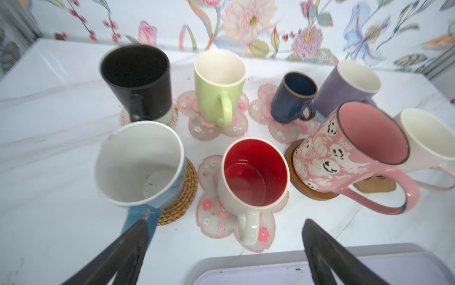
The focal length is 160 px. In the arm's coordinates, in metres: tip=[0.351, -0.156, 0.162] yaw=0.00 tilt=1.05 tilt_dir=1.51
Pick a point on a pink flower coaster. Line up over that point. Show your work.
Pink flower coaster: pixel (211, 217)
Going straight down, the gripper lands at: (210, 242)
Gap right in the picture ≈ 0.000 m
Gap up in the picture ≈ 0.029 m
Picture right, in the arm's axes = (cos(yaw), sin(yaw)) = (cos(0.00), sin(0.00)) = (1.000, 0.000)
Picture up, in the arm's axes = (-sin(yaw), cos(yaw)) = (0.000, 1.000)
Move = gap right * picture right + gap up * picture up = 0.000 * (1.000, 0.000) + 0.029 * (0.000, 1.000) = (0.000, 0.029) m
New position = tip + move = (0.351, -0.156) + (0.000, 0.029) = (0.351, -0.127) m
Length of the move = sqrt(0.000^2 + 0.029^2) = 0.029 m
Lined up before the move (within 0.02 m)? 0.029 >= 0.02, so no
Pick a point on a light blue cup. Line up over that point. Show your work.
Light blue cup: pixel (137, 162)
Going straight down, the gripper lands at: (210, 242)
Gap right in the picture ≈ -0.100 m
Gap up in the picture ≈ 0.080 m
Picture right, in the arm's axes = (cos(yaw), sin(yaw)) = (cos(0.00), sin(0.00)) = (1.000, 0.000)
Picture up, in the arm's axes = (-sin(yaw), cos(yaw)) = (0.000, 1.000)
Move = gap right * picture right + gap up * picture up = -0.100 * (1.000, 0.000) + 0.080 * (0.000, 1.000) = (-0.100, 0.080) m
New position = tip + move = (0.351, -0.156) + (-0.100, 0.080) = (0.251, -0.076) m
Length of the move = sqrt((-0.100)^2 + 0.080^2) = 0.128 m
Lined up before the move (within 0.02 m)? 0.128 >= 0.02, so no
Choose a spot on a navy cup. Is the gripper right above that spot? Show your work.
Navy cup: pixel (293, 96)
Going straight down, the gripper lands at: (210, 242)
Gap right in the picture ≈ 0.129 m
Gap up in the picture ≈ 0.198 m
Picture right, in the arm's axes = (cos(yaw), sin(yaw)) = (cos(0.00), sin(0.00)) = (1.000, 0.000)
Picture up, in the arm's axes = (-sin(yaw), cos(yaw)) = (0.000, 1.000)
Move = gap right * picture right + gap up * picture up = 0.129 * (1.000, 0.000) + 0.198 * (0.000, 1.000) = (0.129, 0.198) m
New position = tip + move = (0.351, -0.156) + (0.129, 0.198) = (0.480, 0.042) m
Length of the move = sqrt(0.129^2 + 0.198^2) = 0.236 m
Lined up (within 0.02 m)? 0.236 >= 0.02, so no
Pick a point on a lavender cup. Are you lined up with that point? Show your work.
Lavender cup: pixel (349, 86)
Going straight down, the gripper lands at: (210, 242)
Gap right in the picture ≈ 0.239 m
Gap up in the picture ≈ 0.224 m
Picture right, in the arm's axes = (cos(yaw), sin(yaw)) = (cos(0.00), sin(0.00)) = (1.000, 0.000)
Picture up, in the arm's axes = (-sin(yaw), cos(yaw)) = (0.000, 1.000)
Move = gap right * picture right + gap up * picture up = 0.239 * (1.000, 0.000) + 0.224 * (0.000, 1.000) = (0.239, 0.224) m
New position = tip + move = (0.351, -0.156) + (0.239, 0.224) = (0.590, 0.068) m
Length of the move = sqrt(0.239^2 + 0.224^2) = 0.328 m
Lined up (within 0.02 m)? 0.328 >= 0.02, so no
